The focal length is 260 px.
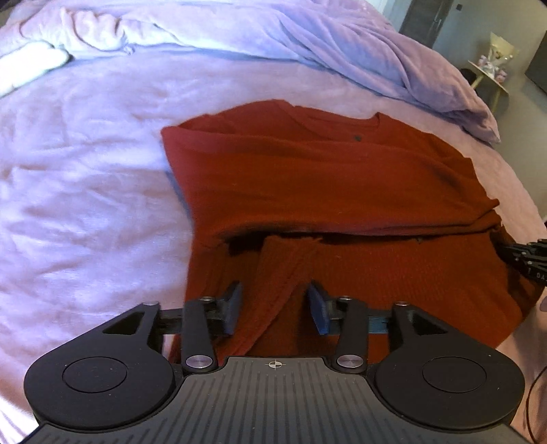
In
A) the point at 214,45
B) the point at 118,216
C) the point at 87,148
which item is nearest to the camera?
the point at 118,216

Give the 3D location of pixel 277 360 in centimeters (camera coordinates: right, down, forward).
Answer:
(0.1, 3.7, 6.3)

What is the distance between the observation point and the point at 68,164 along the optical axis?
0.678 ft

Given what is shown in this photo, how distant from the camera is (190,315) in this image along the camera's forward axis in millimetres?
87

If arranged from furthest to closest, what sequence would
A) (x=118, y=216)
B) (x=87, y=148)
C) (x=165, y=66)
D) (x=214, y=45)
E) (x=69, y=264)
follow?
(x=214, y=45) → (x=165, y=66) → (x=87, y=148) → (x=118, y=216) → (x=69, y=264)

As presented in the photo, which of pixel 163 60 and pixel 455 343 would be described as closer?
pixel 455 343

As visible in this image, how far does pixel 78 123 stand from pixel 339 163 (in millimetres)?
340

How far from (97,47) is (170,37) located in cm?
18.9

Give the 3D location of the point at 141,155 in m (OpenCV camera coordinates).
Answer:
(-0.140, -0.074, 0.236)

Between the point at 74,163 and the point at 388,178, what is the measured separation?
34.3 centimetres

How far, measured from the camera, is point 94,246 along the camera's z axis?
0.554ft

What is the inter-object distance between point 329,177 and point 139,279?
0.604 feet

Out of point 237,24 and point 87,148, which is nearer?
point 87,148

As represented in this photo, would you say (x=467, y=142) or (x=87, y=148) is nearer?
(x=87, y=148)

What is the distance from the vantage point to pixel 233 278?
16.2 cm

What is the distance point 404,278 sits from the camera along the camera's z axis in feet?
0.602

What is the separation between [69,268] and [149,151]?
0.146 metres

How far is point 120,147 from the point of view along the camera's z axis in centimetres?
23.5

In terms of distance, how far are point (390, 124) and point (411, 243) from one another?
0.237 metres

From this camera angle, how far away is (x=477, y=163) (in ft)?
1.307

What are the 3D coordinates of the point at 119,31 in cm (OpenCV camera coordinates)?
(-35.7, -44.6, 37.6)

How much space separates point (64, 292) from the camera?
0.140m

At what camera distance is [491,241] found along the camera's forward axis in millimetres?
248
